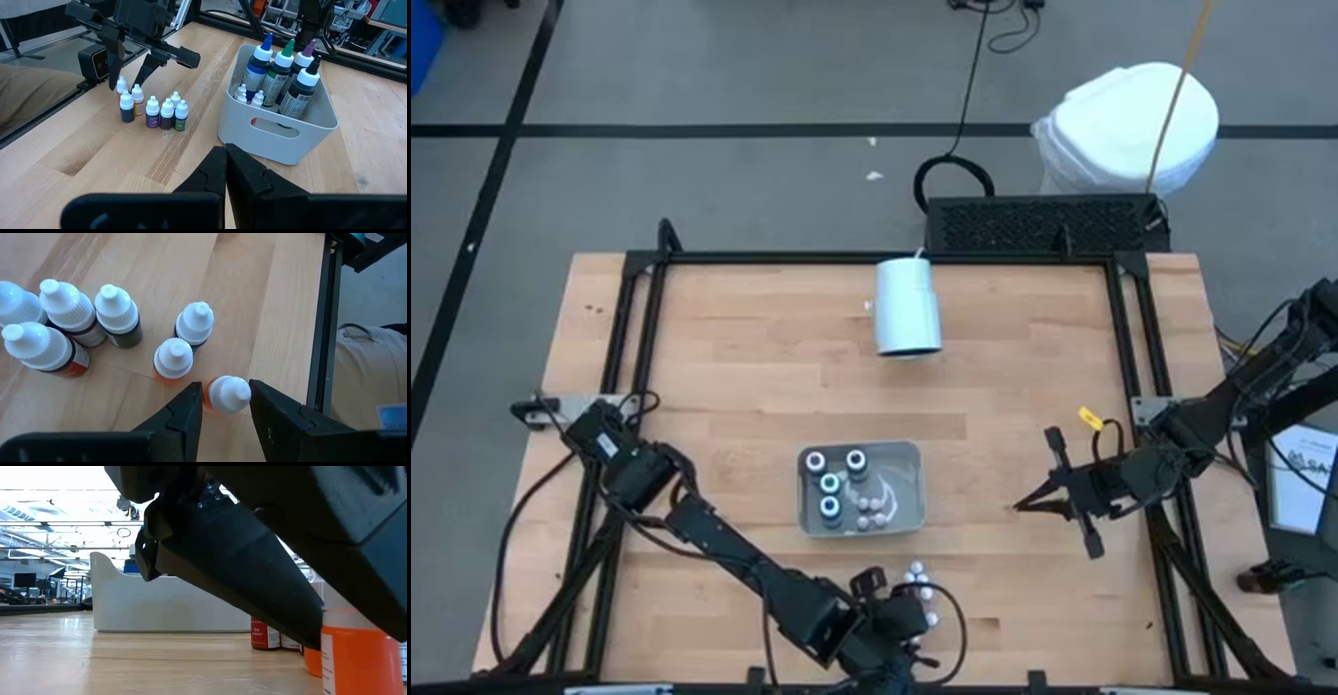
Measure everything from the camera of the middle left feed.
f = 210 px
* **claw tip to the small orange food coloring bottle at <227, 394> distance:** 24 millimeters
